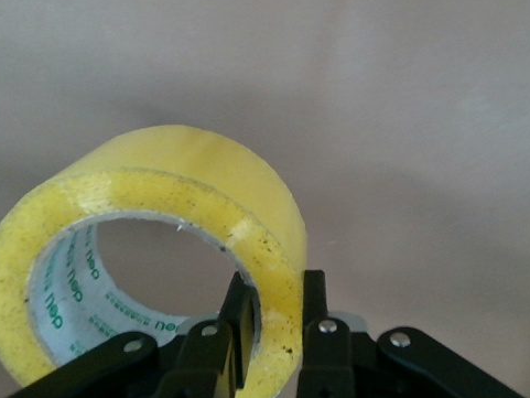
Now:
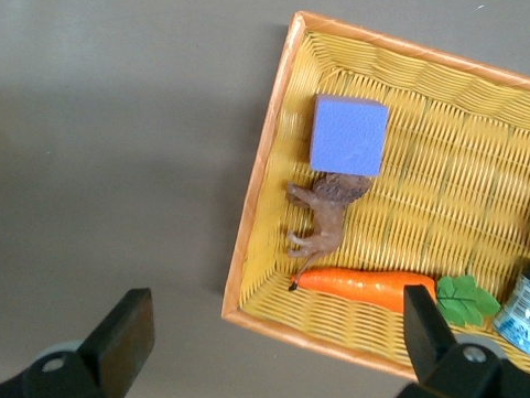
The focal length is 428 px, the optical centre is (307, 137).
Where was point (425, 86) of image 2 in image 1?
out of view
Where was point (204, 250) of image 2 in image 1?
[527, 379]
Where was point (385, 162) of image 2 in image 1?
out of view
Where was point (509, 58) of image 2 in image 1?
out of view
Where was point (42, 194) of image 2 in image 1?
[328, 288]
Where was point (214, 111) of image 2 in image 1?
out of view
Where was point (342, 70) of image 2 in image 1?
out of view
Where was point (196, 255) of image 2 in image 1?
[516, 383]
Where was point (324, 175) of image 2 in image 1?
out of view
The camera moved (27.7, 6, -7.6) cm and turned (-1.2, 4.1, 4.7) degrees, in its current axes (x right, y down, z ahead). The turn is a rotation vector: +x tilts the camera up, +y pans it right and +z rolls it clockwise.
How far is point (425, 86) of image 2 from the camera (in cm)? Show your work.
Same point in image 1: out of view, so can't triangulate
Depth ≈ 39.9 cm
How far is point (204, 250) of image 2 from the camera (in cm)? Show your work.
Same point in image 1: (527, 379)
Lens distortion: small
Without the rotation = (527, 379) rotated by (1.2, -4.1, -4.7) degrees = (505, 343)
Disparity in x = 505 - 204 = 301 px
Pixels from centre = 505 - 307 = 198 px
Depth = (focal length × move right - pixels from centre × move ahead) / disparity = (428 × 27.7 - 198 × (-7.6)) / 301 = (11855.6 - (-1504.8)) / 301 = 13360.4 / 301 = 44.4 cm
